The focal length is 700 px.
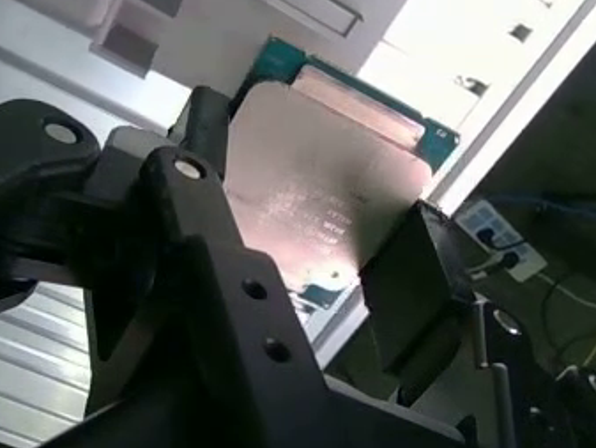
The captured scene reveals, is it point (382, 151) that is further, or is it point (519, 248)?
point (519, 248)

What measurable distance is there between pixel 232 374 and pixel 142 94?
0.37 m

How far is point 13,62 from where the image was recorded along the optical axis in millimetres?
404

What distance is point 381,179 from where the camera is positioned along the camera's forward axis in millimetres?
144

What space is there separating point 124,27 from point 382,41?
14.8 centimetres

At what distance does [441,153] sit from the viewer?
14.3 cm

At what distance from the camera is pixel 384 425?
0.09m

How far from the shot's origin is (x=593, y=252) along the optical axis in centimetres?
150.9

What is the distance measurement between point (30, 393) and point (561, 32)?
471mm

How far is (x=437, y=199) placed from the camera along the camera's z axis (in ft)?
1.54

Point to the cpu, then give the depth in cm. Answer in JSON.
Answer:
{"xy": [322, 195], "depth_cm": 14.6}

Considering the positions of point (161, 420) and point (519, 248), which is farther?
point (519, 248)

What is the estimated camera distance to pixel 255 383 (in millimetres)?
71

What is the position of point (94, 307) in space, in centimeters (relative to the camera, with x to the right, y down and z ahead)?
(-3.1, 1.3, 10.5)

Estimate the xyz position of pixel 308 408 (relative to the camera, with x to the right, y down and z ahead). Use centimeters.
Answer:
(0.1, 1.9, 7.2)

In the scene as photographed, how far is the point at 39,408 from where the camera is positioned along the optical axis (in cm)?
57.1

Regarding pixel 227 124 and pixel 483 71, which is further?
pixel 483 71

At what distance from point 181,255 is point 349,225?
0.07 meters
